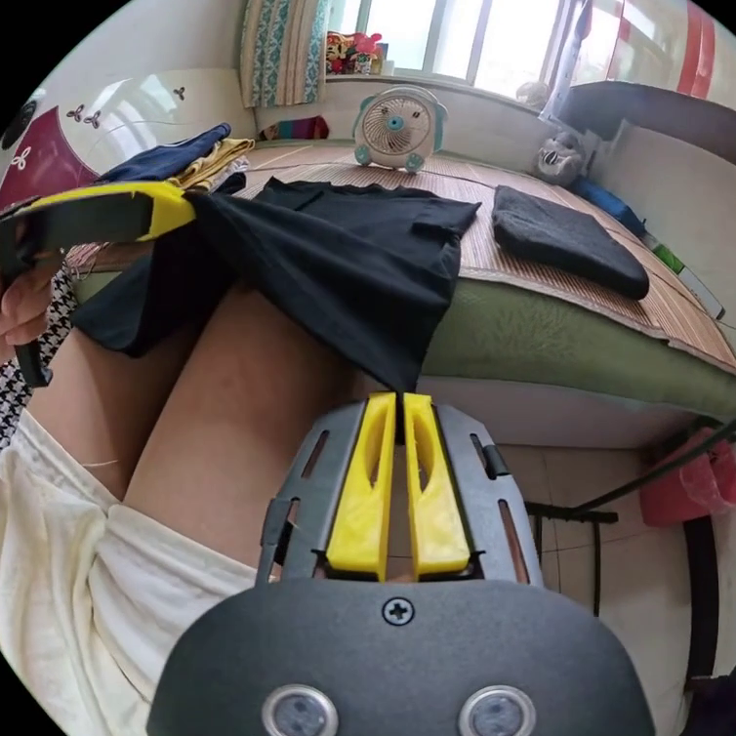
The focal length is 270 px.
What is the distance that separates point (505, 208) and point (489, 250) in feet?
0.603

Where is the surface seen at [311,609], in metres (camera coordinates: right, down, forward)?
(-0.013, 0.047, 0.040)

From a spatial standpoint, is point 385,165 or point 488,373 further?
point 385,165

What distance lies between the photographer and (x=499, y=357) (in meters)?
0.394

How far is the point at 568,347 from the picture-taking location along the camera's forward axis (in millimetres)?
364

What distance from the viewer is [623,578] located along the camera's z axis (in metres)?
0.431

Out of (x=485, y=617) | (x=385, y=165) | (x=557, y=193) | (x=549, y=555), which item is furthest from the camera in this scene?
(x=557, y=193)

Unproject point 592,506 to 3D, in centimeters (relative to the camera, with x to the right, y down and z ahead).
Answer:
(60.7, 36.4, 51.2)

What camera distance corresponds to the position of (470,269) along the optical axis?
0.393m

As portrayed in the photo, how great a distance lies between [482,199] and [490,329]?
52.5cm

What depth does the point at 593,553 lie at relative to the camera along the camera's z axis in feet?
1.670

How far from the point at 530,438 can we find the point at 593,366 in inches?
16.25

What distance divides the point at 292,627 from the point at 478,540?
4.8cm

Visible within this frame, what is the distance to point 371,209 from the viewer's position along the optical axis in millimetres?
527

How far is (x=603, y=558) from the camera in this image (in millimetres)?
491

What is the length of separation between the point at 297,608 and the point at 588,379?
1.703ft

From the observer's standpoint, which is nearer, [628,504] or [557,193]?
[628,504]

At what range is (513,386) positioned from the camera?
1.649 feet

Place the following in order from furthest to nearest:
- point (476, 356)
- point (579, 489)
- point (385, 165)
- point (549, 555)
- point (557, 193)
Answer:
point (557, 193) > point (385, 165) > point (579, 489) > point (549, 555) > point (476, 356)

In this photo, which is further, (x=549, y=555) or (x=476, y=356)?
(x=549, y=555)

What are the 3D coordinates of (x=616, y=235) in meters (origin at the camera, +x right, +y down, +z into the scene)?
(0.936, -0.568, 0.724)

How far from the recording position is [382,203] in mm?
550

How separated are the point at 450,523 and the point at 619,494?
0.719 metres
